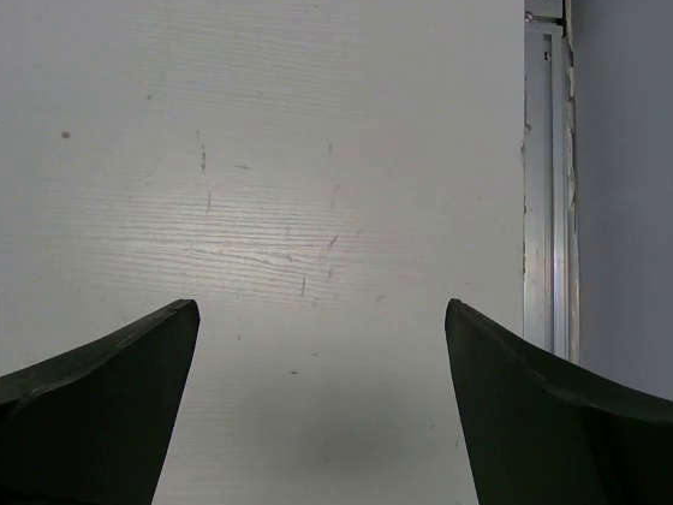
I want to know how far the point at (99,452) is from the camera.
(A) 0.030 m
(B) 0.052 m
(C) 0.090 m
(C)
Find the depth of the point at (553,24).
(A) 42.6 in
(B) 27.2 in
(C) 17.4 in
(C)
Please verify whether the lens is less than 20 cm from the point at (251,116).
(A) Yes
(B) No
(B)
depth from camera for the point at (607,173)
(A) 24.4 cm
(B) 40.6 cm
(B)
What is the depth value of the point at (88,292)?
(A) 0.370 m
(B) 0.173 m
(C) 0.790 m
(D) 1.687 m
(A)
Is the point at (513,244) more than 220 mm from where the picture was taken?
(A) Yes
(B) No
(A)
